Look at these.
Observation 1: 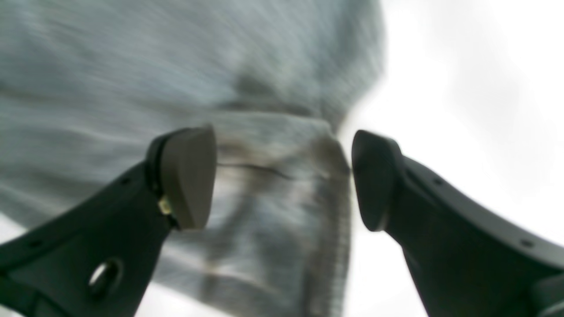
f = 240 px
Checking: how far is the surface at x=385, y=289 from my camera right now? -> 14.6 cm
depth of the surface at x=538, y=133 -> 11.8 cm
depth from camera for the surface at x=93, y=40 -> 15.3 cm
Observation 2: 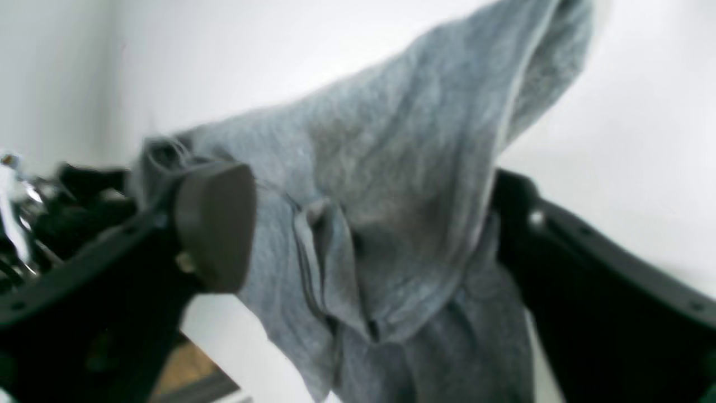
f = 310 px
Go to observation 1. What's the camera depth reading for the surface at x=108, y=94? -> 13.3 cm
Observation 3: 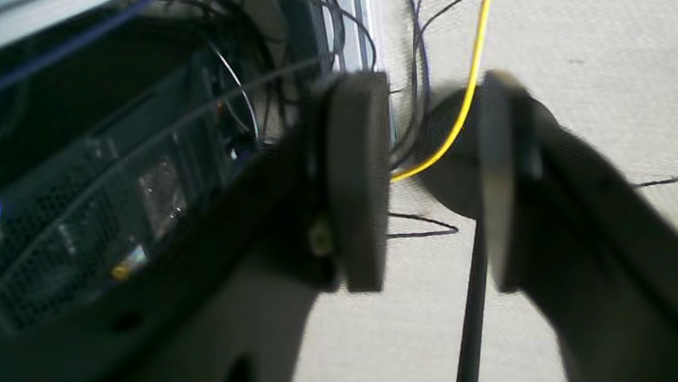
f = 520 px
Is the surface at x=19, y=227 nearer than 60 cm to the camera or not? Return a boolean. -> true
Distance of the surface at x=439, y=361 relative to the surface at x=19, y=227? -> 70.0 cm
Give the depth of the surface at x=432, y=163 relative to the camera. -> 63.9 cm
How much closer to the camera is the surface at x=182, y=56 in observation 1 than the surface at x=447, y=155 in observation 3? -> 48.9 cm
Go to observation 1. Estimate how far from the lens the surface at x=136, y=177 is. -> 7.4 cm
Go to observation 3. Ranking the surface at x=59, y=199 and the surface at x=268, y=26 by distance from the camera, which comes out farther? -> the surface at x=268, y=26
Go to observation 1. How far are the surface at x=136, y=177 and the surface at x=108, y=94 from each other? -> 8.8 cm
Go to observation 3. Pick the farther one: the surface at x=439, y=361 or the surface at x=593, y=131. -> the surface at x=439, y=361
